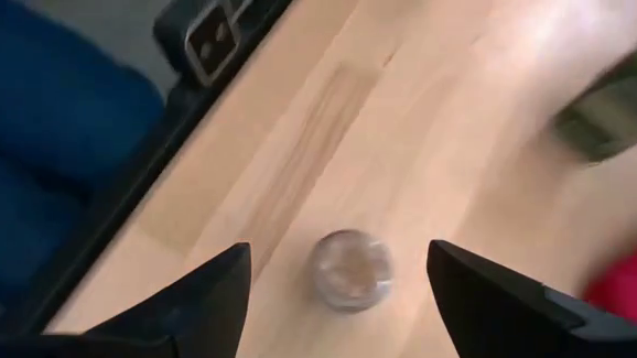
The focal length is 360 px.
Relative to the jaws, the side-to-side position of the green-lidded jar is 166mm right.
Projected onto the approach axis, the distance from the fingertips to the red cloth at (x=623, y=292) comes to 66mm.
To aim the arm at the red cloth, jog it 161mm right and 59mm down.
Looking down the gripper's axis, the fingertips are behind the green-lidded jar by 113mm.
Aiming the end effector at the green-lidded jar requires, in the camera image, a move up.
